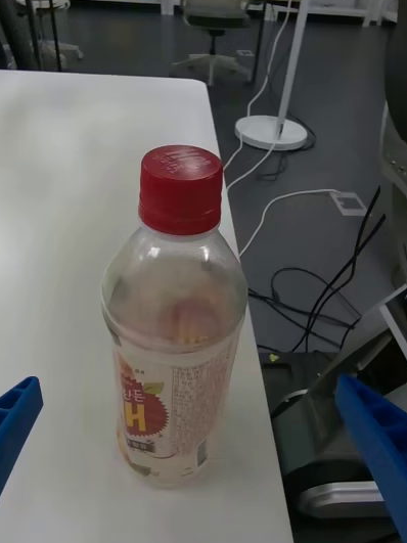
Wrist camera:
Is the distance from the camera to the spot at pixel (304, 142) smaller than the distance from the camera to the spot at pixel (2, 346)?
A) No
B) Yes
A
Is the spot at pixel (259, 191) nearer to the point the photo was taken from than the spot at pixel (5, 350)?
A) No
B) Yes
A
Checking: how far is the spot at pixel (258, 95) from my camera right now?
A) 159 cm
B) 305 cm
B
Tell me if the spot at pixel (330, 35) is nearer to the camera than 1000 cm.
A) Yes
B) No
A
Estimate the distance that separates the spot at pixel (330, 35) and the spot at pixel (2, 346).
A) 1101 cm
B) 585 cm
B
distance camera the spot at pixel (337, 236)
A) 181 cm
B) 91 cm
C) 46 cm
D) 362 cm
A
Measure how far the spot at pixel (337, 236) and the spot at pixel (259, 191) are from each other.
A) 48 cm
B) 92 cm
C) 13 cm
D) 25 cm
A
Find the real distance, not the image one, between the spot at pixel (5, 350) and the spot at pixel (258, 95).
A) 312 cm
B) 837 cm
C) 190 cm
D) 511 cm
A
